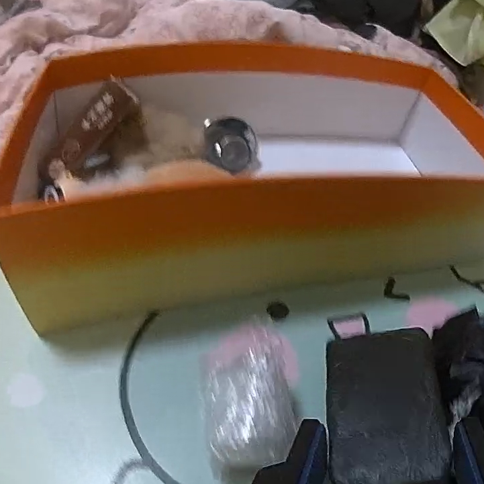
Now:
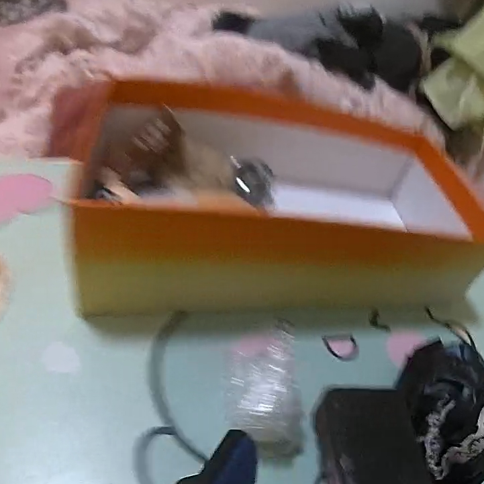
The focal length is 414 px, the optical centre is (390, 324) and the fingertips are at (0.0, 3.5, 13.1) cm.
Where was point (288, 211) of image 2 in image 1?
[276, 172]
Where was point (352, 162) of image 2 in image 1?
[349, 106]
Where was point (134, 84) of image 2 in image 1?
[76, 61]
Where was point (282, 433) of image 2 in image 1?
[276, 446]
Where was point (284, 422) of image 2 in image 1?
[279, 433]
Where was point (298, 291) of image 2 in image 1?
[294, 268]
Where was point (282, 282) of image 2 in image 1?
[274, 259]
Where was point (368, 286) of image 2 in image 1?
[379, 250]
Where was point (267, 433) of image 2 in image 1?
[257, 449]
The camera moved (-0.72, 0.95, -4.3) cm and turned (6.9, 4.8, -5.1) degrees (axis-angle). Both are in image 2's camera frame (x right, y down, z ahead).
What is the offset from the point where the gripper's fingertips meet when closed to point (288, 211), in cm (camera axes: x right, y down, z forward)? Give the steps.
Same point in image 1: (276, 172)
Lens distortion: noticeable, but triangulation still works here
With the camera's turn undone = (276, 172) rotated by (-6.9, -4.8, 5.1) degrees = (255, 213)
Disparity in x = 255 - 288 = -33 px
Pixels from centre = 255 - 390 = -135 px
Depth = (focal length * move right - pixels from centre * move ahead) / disparity = (414 * (-0.72) - (-135) * (-4.3)) / (-33) = (-298.08 - 580.5) / (-33) = -878.58 / (-33) = 26.6 cm
Right of the camera ≈ -6.9 cm
Down from the camera ≈ -7.6 cm
Offset = (right, down, depth) - fingertips = (-6.9, -7.6, 26.6) - (0.0, 3.5, 13.1) = (-6.9, -11.1, 13.5) cm
Between the fingers? no
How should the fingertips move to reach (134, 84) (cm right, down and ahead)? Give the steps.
Same point in image 1: (76, 61)
Lens distortion: too large to triangulate
Depth ≈ 17.8 cm
Right of the camera ≈ -15.1 cm
Down from the camera ≈ -14.1 cm
Offset = (right, down, depth) - fingertips = (-15.1, -14.1, 17.8) - (0.0, 3.5, 13.1) = (-15.1, -17.6, 4.7) cm
Between the fingers? no
